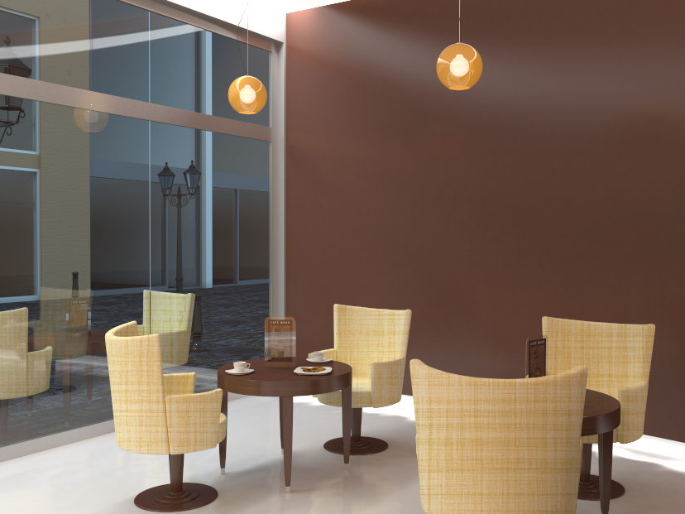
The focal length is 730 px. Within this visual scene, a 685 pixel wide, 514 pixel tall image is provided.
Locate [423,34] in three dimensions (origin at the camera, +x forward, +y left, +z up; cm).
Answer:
(652, -72, 199)

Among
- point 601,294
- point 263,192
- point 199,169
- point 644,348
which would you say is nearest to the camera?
point 644,348

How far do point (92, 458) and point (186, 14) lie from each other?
3.74m

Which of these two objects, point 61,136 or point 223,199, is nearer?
point 61,136

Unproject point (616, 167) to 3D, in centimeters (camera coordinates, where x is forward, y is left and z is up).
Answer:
(541, -205, 67)

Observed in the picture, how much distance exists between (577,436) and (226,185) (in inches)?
183

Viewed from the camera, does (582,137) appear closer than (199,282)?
Yes

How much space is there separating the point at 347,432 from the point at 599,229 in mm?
2455

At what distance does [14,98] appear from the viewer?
515cm

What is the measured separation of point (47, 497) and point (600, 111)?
461cm

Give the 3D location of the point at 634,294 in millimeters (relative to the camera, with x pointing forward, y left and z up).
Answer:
(5328, -2156, -274)

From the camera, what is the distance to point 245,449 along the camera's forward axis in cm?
535

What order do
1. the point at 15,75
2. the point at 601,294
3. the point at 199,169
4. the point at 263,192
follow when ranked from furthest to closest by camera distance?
the point at 263,192
the point at 199,169
the point at 601,294
the point at 15,75

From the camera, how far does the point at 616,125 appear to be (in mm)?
5408

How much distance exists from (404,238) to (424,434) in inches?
147

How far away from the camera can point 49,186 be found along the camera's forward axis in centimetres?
538

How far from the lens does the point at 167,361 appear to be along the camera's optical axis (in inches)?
249

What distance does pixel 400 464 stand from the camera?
4.96m

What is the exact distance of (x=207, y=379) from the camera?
6717 millimetres

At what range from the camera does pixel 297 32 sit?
7.34 m

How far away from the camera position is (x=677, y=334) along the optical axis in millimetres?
5094

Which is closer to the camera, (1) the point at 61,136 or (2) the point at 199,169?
(1) the point at 61,136

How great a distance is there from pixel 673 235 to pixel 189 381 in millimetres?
3462
